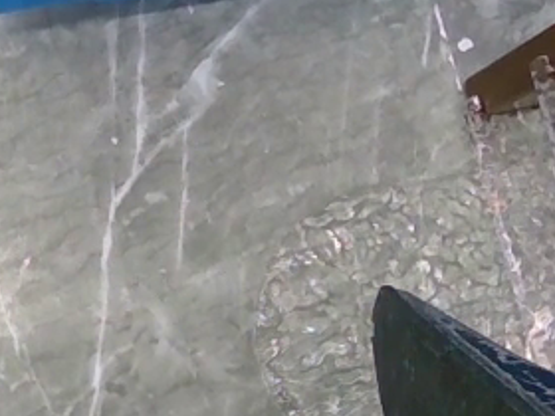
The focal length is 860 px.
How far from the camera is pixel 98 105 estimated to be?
0.353 m

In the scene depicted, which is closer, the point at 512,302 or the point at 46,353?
the point at 46,353

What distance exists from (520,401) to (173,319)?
262mm

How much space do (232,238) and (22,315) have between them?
92mm

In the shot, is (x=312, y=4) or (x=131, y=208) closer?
(x=131, y=208)

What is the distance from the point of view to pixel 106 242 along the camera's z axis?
0.345 metres

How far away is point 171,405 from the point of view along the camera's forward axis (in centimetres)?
34.2

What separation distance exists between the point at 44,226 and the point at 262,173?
9.4cm

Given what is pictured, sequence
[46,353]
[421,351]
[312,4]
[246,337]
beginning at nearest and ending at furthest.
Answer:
[421,351] → [46,353] → [246,337] → [312,4]

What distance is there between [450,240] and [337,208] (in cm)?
5.2

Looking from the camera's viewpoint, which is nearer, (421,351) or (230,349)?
(421,351)

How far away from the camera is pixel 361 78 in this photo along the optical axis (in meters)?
0.385

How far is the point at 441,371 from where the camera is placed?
118mm

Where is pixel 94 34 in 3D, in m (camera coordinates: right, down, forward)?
(-0.078, -0.074, 0.357)

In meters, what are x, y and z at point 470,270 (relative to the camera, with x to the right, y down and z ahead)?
(0.081, 0.027, 0.383)

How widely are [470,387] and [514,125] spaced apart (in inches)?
11.99

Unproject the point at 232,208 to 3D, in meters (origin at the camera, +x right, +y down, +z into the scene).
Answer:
(-0.020, 0.000, 0.361)

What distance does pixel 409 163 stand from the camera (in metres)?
0.384

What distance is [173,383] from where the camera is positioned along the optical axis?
0.344 meters

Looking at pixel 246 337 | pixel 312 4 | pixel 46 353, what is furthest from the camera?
pixel 312 4

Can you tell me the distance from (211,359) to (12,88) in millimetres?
139

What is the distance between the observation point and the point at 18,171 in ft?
1.117

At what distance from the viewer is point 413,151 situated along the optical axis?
0.385m
